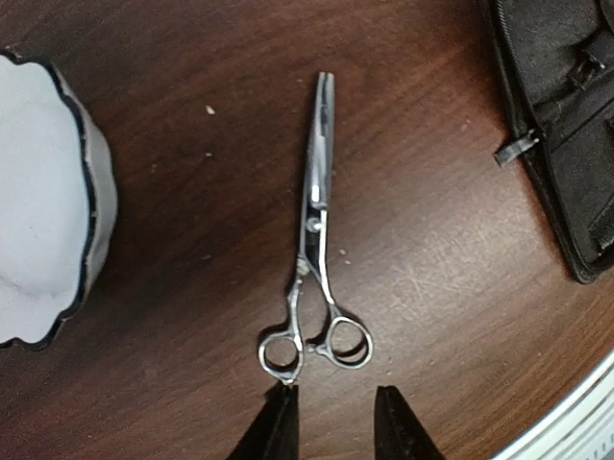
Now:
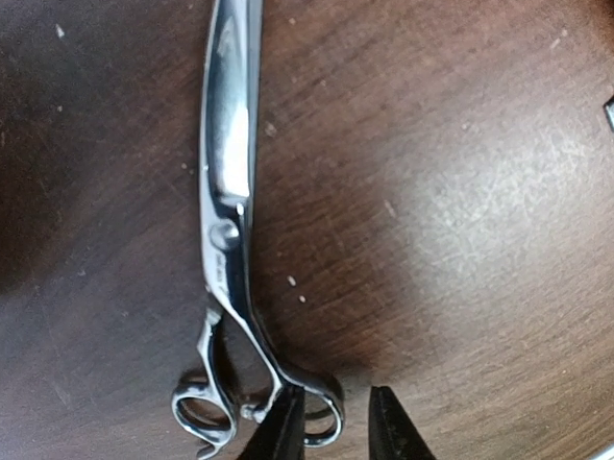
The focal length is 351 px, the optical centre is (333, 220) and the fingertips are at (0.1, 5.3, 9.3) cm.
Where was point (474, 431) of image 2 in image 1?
[454, 363]
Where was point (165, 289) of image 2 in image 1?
[265, 264]
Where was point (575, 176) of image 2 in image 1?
[482, 191]
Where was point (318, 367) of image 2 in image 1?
[355, 309]
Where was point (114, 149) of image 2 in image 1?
[245, 180]
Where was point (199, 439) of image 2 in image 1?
[273, 379]
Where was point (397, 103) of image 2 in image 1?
[390, 161]
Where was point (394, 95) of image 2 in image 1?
[389, 157]
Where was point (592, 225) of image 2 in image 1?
[497, 217]
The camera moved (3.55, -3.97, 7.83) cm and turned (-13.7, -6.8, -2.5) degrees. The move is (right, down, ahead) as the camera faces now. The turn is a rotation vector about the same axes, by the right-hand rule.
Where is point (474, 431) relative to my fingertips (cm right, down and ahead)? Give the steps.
Same point in image 1: (454, 363)
Lens distortion: too large to triangulate
Depth ~ 11.1 cm
Right of the camera ~ 5.5 cm
Down from the camera ~ 8.1 cm
Offset = (right, down, depth) - fingertips = (5.5, 8.1, 11.1) - (0.1, 5.3, 9.3) = (5.4, 2.8, 1.8) cm
Is that point where the fingertips would close? no
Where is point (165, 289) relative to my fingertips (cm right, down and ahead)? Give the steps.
Same point in image 1: (265, 264)
Lens distortion: too large to triangulate
Depth ~ 8.9 cm
Right of the camera ~ -4.7 cm
Down from the camera ~ 1.9 cm
Offset = (right, down, depth) - fingertips = (-4.7, 1.9, 8.9) - (0.1, 5.3, 9.3) = (-4.8, -3.4, -0.4) cm
Is that point where the fingertips would close? no
